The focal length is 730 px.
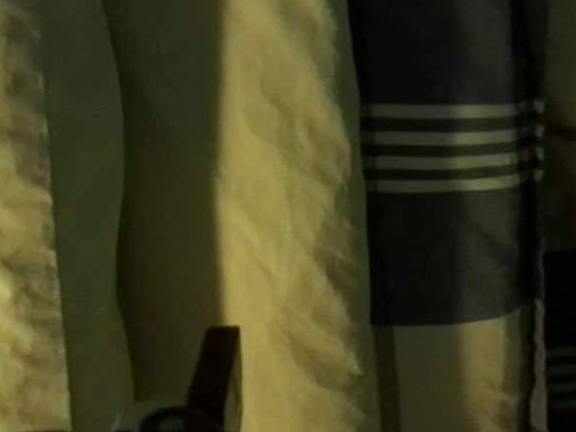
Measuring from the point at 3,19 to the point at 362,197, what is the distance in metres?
0.136

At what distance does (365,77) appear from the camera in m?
0.305

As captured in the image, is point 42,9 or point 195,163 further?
point 195,163

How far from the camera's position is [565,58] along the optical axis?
1.320 feet

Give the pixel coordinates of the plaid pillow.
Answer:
[442, 221]

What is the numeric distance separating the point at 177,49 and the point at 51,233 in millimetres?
80

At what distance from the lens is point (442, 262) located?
12.82 inches

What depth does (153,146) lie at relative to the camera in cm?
24.8

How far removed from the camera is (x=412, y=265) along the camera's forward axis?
323mm

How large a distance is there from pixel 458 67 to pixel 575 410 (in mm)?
249

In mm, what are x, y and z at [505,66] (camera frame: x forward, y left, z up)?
(320, -95, 65)

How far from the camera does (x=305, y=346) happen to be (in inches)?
10.15

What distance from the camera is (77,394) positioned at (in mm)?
210

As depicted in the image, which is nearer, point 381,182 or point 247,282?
point 247,282

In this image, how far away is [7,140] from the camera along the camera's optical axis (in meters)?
0.190

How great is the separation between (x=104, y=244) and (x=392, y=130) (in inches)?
5.57

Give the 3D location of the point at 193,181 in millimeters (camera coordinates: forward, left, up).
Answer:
(250, 32, 12)

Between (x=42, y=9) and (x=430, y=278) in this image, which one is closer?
(x=42, y=9)
